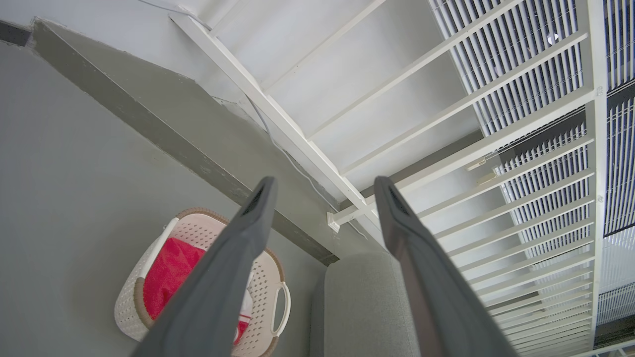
The spot at pixel (x=351, y=190) is at a depth of 0.930 meters.
Between the spot at pixel (x=336, y=63) and the spot at pixel (x=340, y=124), the one that lies farther from the camera is the spot at pixel (x=340, y=124).
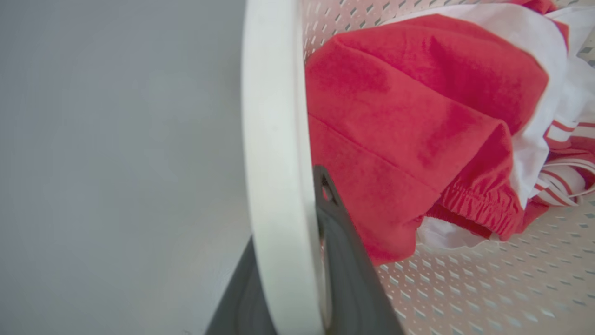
The spot at pixel (x=529, y=170) is at a depth of 0.153 meters.
Between the spot at pixel (x=353, y=90) and the spot at pixel (x=507, y=186), the one that lies farther from the camera is the spot at pixel (x=507, y=186).
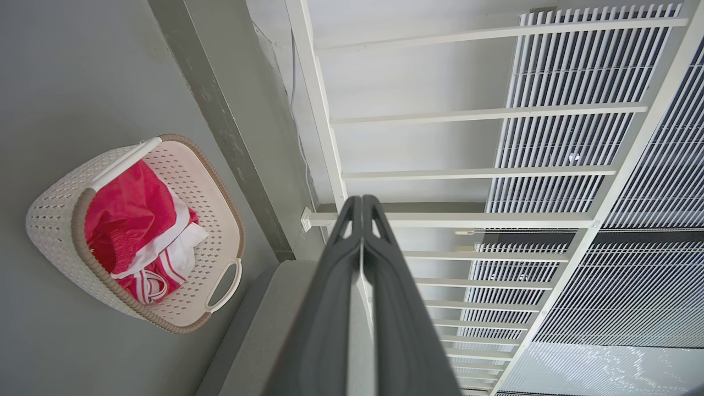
The spot at pixel (x=391, y=34) is at a depth of 0.814 meters.
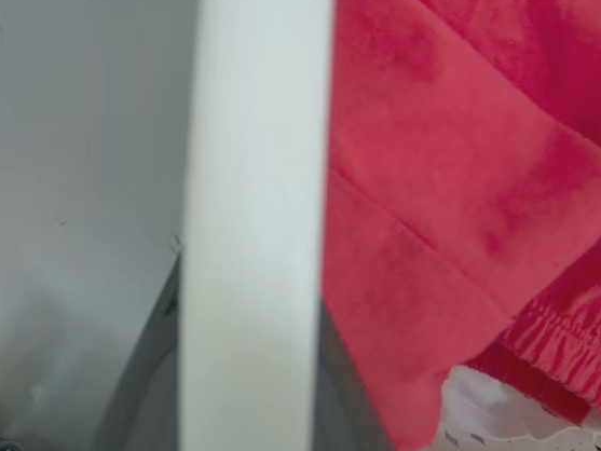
The spot at pixel (x=593, y=350) is at a depth of 0.166 meters.
